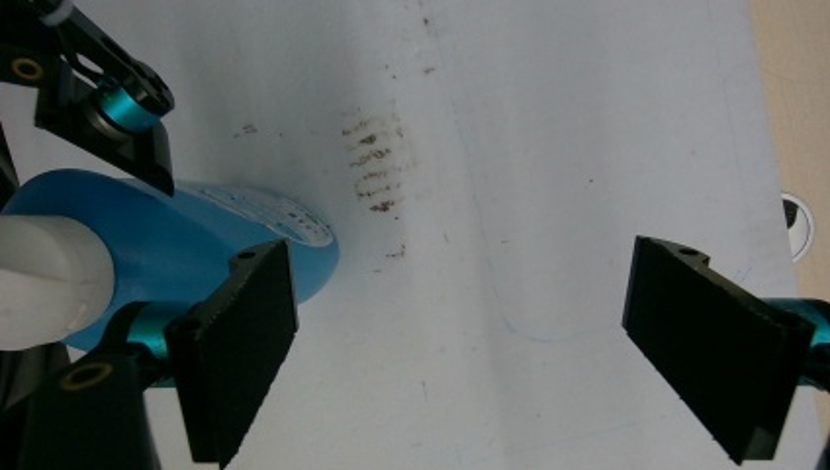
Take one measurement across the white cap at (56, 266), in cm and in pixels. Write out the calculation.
Real size ≈ 3.3 cm
Opposite edges: (56, 218), (56, 339)
Apparent size = 339 − 218 = 121 px
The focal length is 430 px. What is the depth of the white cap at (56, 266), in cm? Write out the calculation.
Depth = focal length × real size / apparent size = 430 × 3.3 / 121 = 11.7 cm
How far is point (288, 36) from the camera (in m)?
0.281
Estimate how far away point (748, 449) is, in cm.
6.8
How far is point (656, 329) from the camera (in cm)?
9.0
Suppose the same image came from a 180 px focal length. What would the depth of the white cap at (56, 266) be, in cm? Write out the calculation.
Depth = focal length × real size / apparent size = 180 × 3.3 / 121 = 4.9 cm
